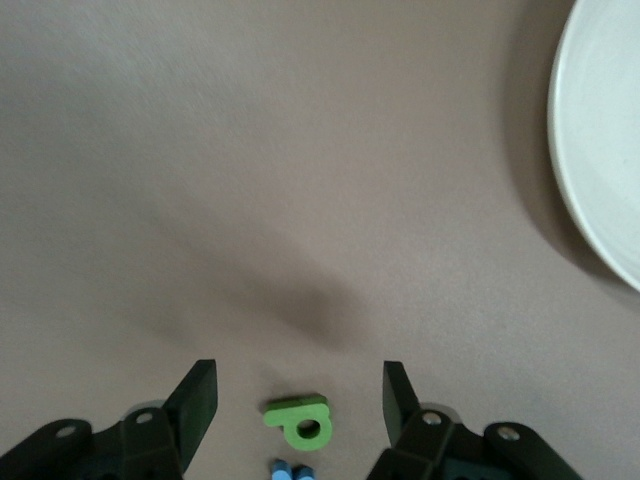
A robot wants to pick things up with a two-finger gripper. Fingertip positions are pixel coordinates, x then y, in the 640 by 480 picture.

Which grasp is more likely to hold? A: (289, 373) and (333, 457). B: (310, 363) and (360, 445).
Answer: A

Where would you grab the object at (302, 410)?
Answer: [[294, 378], [302, 465]]

